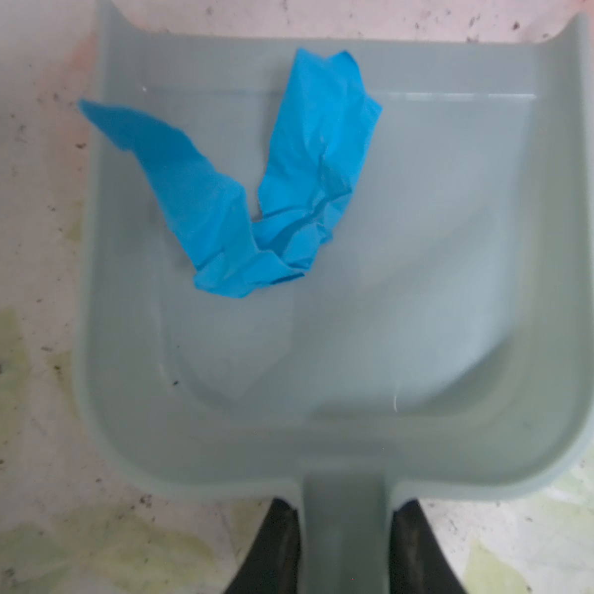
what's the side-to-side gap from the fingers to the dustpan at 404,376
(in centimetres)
1.8 to the right
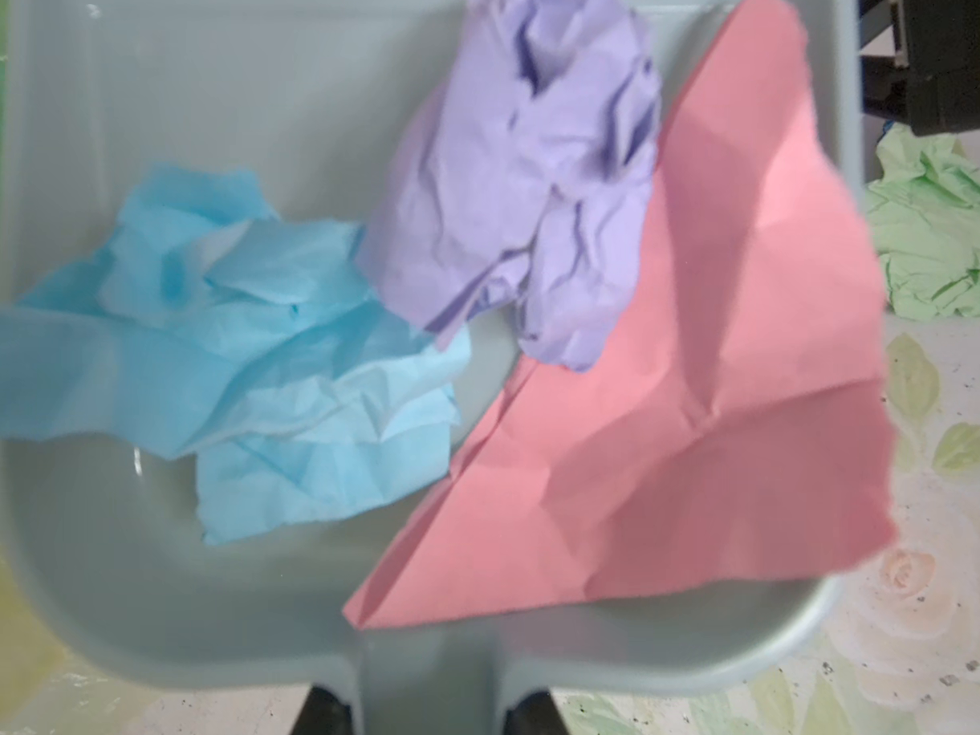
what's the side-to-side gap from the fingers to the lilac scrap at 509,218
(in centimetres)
1.1 to the right
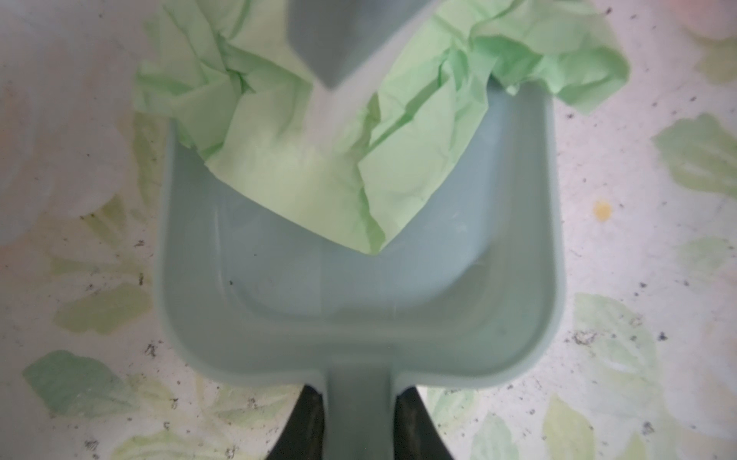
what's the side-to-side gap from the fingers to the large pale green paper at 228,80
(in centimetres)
3.9 to the left
